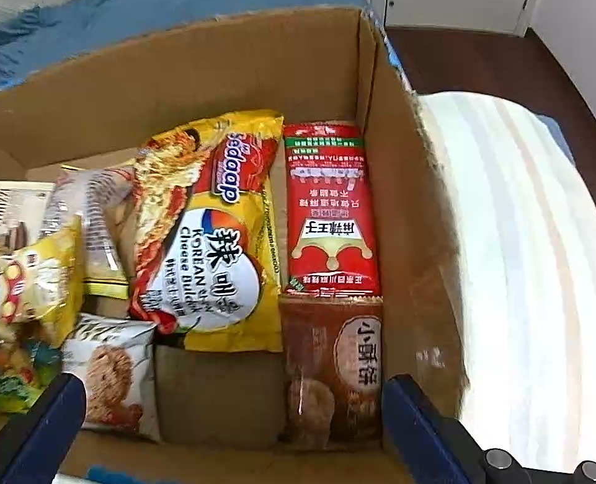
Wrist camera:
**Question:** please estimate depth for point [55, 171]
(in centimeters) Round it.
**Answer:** It's about 29 centimeters away.

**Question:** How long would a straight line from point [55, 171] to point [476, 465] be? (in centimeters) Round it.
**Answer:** The distance is about 35 centimeters.

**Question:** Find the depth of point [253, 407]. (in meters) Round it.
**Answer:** About 0.21 meters.

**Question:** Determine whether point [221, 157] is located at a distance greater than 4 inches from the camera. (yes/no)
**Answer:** Yes.

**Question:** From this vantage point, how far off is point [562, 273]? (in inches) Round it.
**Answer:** I'd say 10 inches.

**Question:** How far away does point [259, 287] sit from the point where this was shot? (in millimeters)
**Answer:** Depth: 209 millimeters.

